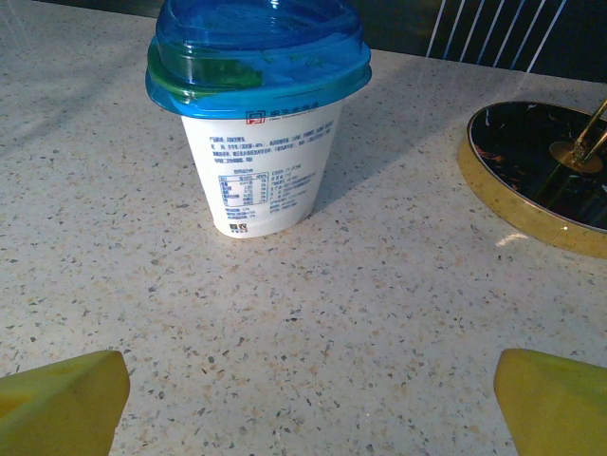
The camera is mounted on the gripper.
> Can you tell me whether the blue-lidded cup at x=256, y=133 or point x=178, y=279 is closer to the camera?
The blue-lidded cup at x=256, y=133
> Does point x=191, y=190 appear closer to the camera than point x=502, y=391 in this picture?
No
> What's the distance from my viewpoint to point x=563, y=405? No need to be exact.
7cm
